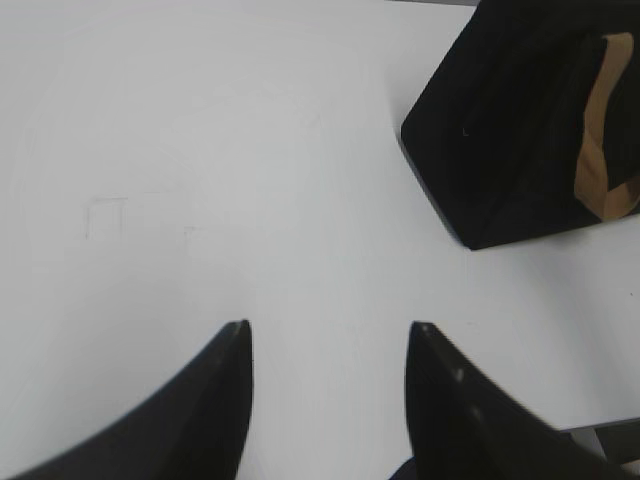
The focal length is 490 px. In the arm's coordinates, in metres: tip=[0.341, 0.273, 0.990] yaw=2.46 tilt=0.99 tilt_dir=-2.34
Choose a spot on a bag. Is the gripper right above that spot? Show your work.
Bag: pixel (520, 131)
Going straight down, the gripper lands: below the image
Gap right in the image ≈ 0.136 m
Gap up in the image ≈ 0.191 m
Image right, in the arm's axes = (cos(yaw), sin(yaw)) = (cos(2.46), sin(2.46)) = (-0.777, 0.630)
Image up, in the arm's axes = (-sin(yaw), cos(yaw)) = (-0.630, -0.777)
Move = gap right × image right + gap up × image up = 0.136 × (-0.777, 0.630) + 0.191 × (-0.630, -0.777) = (-0.226, -0.063) m
New position = tip + move = (0.341, 0.273) + (-0.226, -0.063) = (0.115, 0.210) m
Length of the move = √((-0.226)² + (-0.063)²) = 0.235 m
Lined up (within 0.02 m)? 0.235 ≥ 0.02, so no
